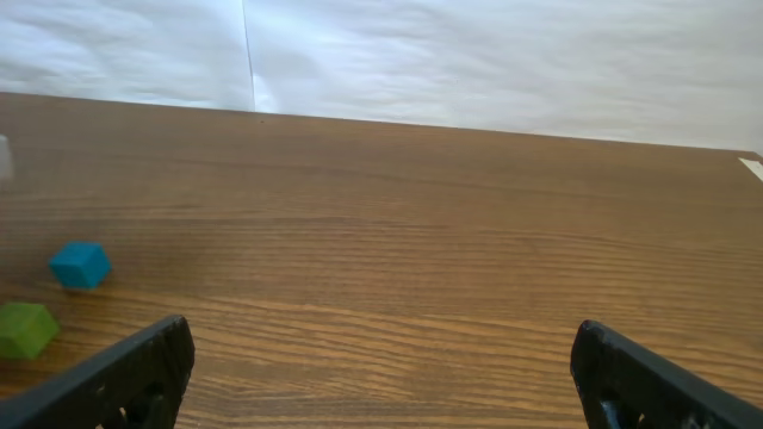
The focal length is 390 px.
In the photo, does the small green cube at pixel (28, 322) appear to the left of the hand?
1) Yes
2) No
1
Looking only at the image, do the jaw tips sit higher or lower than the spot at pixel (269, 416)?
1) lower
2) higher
2
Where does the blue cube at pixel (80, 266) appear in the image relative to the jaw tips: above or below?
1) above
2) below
1
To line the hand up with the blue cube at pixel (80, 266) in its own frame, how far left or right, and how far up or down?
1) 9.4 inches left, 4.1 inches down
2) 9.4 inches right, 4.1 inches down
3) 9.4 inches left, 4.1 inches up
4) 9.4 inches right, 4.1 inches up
1
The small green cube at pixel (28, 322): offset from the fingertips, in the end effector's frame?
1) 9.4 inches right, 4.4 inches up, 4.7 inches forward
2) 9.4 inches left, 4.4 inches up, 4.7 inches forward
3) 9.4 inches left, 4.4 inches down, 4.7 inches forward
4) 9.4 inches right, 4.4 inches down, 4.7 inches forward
3
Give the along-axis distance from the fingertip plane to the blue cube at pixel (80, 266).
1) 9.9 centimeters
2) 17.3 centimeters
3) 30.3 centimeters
2
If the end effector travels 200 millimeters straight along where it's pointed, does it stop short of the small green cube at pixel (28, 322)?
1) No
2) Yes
1
